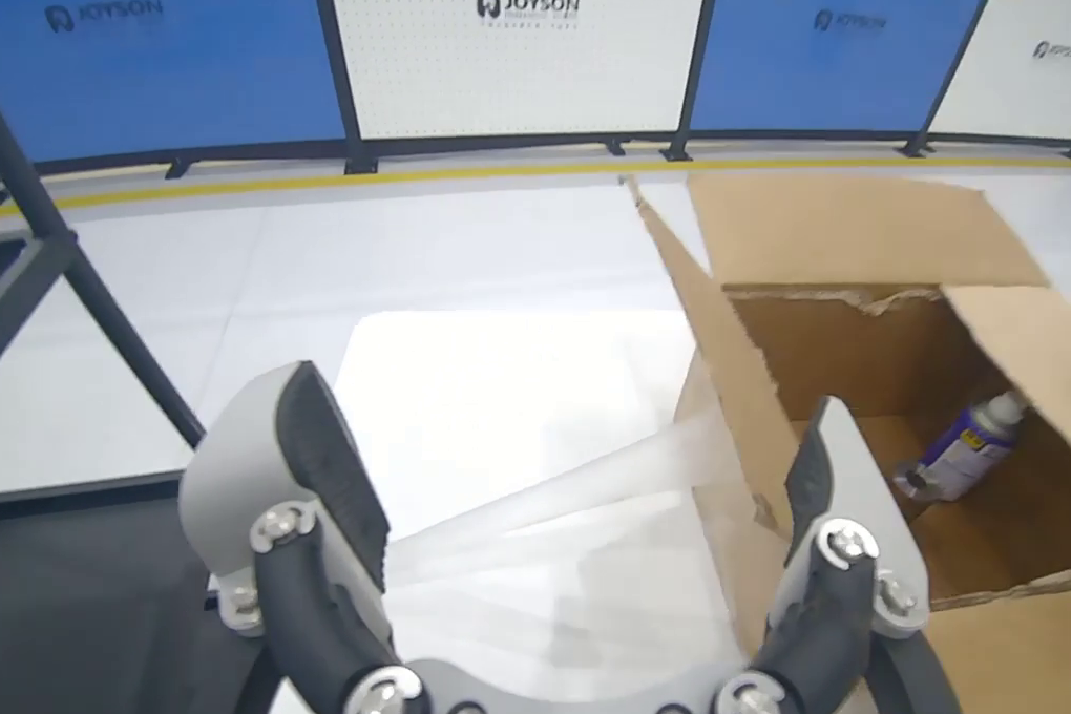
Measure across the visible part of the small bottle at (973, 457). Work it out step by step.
Physical size ≈ 4.5 cm
Edges: (947, 430), (988, 472)
Size in pixels = √((988 − 947)² + (472 − 430)²) = 59 px
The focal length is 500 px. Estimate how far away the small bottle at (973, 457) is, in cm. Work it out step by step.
Distance from the camera = focal length × physical size / size in pixels = 500 × 4.5 / 59 = 38.1 cm
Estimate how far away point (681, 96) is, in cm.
217.7
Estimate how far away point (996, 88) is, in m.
2.266
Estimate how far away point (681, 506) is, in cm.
41.8
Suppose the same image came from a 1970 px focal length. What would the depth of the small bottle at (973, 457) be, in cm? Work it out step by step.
Distance from the camera = focal length × physical size / size in pixels = 1970 × 4.5 / 59 = 150.3 cm
